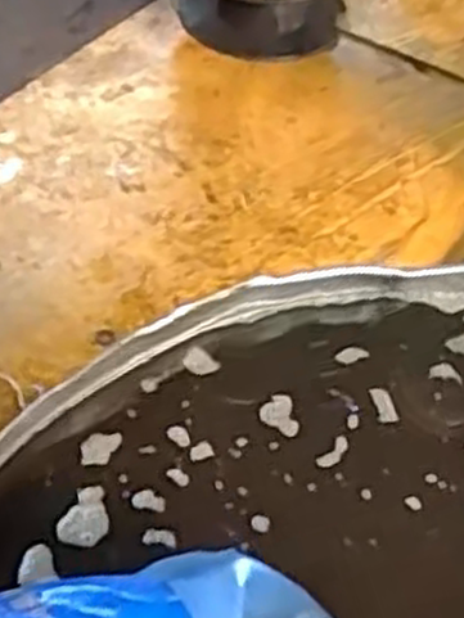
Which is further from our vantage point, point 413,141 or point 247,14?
point 247,14

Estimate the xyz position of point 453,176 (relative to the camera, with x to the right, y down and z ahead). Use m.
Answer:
(0.294, -0.176, 1.340)

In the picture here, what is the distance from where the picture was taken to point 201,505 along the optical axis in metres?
0.56

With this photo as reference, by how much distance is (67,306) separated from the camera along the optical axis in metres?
1.21

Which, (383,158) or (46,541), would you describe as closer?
(46,541)

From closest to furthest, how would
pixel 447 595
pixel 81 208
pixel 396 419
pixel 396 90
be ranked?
pixel 447 595 → pixel 396 419 → pixel 81 208 → pixel 396 90

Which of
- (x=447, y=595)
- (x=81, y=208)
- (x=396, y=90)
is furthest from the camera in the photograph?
(x=396, y=90)

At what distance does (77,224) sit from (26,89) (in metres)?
0.27

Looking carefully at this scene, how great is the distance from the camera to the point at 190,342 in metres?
0.64

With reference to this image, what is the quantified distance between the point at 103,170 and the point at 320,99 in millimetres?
333

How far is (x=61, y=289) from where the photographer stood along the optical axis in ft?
4.00

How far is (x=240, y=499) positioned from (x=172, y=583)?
13.4 centimetres

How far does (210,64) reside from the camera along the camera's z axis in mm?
1488

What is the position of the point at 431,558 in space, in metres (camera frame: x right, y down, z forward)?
(0.109, 0.136, 0.547)

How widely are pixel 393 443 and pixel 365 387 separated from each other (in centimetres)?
4.2

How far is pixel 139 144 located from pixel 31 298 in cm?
28.5

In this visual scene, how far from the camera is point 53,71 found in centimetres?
145.9

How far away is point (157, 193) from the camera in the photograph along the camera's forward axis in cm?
131.3

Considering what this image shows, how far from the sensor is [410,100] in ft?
4.73

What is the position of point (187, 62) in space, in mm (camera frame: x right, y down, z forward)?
(-65, -359, 1494)

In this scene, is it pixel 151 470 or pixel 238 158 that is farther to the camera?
pixel 238 158

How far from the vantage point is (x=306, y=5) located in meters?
1.53

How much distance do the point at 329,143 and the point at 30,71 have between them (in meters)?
0.44
